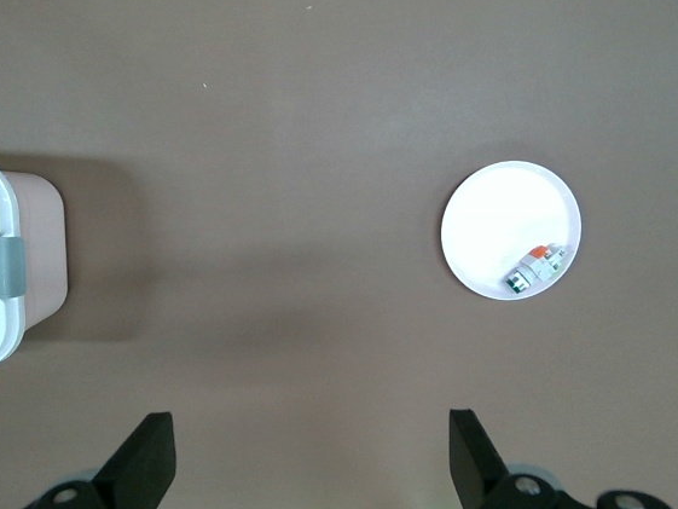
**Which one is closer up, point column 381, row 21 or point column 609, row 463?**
Point column 381, row 21.

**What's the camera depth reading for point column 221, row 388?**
26.7 inches.

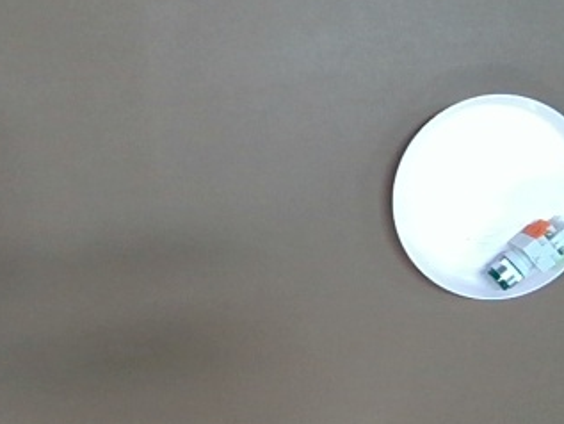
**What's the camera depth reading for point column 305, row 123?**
24.8 inches.

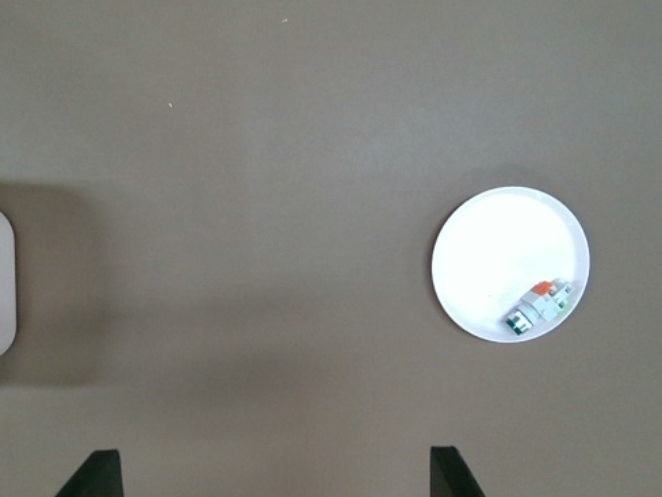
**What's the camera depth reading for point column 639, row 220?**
25.0 inches.

